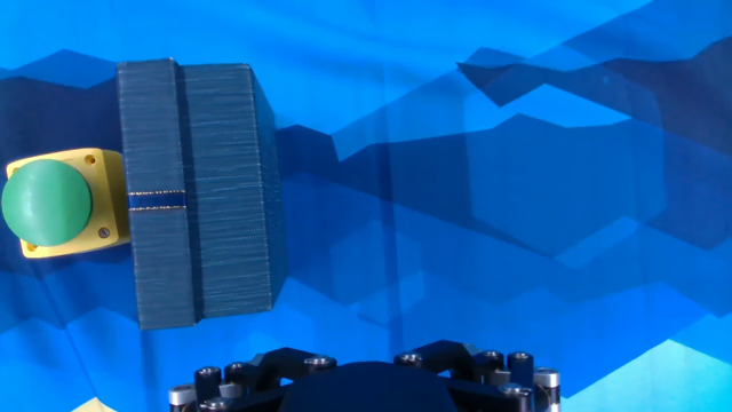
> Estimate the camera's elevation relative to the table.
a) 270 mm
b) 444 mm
b)
